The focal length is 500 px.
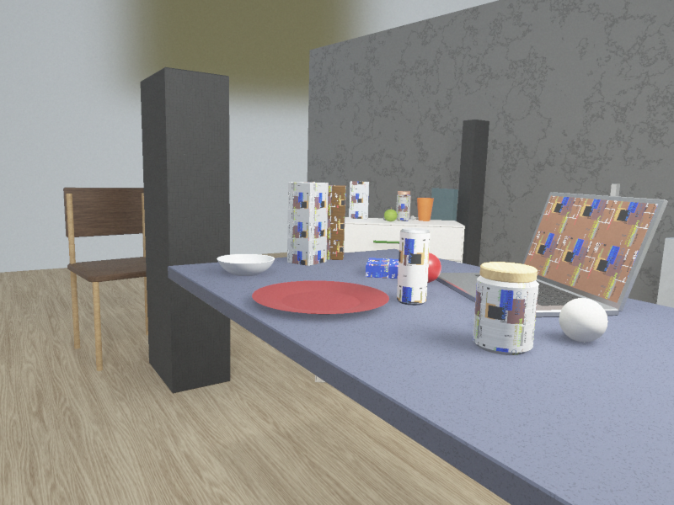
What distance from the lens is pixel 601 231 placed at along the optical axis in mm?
950

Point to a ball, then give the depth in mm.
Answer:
(583,320), 682 mm

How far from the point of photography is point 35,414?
193.5cm

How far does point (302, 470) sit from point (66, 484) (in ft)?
2.36

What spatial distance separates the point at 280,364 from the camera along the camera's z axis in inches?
99.11

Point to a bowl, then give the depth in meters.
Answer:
(245, 268), 1.060 meters

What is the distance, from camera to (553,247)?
107.6cm

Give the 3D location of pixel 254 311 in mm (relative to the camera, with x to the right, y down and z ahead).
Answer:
(-135, 97, 816)

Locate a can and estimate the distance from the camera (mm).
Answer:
(413,266), 871 mm

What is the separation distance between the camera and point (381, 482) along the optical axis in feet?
5.14

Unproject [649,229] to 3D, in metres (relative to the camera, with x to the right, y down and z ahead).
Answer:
(0.529, -0.039, 0.843)

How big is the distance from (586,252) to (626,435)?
59.1 centimetres

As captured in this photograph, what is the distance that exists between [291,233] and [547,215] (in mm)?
604

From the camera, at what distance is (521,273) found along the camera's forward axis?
2.064ft

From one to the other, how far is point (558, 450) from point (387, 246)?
1770mm

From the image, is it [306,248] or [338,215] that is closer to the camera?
[306,248]

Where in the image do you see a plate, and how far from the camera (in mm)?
(320,297), 907 mm

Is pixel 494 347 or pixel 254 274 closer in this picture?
pixel 494 347

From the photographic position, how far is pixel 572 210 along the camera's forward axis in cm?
105.2

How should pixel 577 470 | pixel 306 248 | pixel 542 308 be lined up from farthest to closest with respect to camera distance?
pixel 306 248 > pixel 542 308 > pixel 577 470

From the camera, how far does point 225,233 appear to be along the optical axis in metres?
2.17
